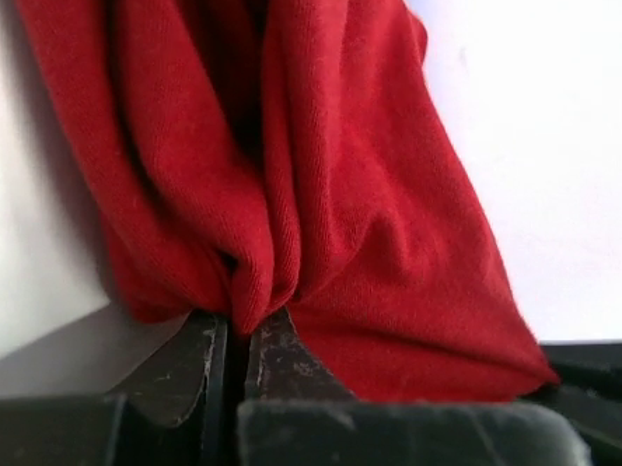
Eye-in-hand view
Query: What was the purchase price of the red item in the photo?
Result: The photo cannot tell.
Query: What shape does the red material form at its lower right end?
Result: A pointed corner.
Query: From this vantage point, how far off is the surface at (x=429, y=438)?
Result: That's 3.3 cm.
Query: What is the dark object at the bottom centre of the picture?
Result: It is the black gripper of the robot or hand-held device.
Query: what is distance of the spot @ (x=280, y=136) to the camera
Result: About 12.2 cm from the camera.
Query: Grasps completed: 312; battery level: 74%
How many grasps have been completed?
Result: 312 grasps.
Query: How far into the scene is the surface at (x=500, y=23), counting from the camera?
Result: About 69.4 cm from the camera.
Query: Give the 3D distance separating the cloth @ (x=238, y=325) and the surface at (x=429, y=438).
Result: They're about 8.7 cm apart.
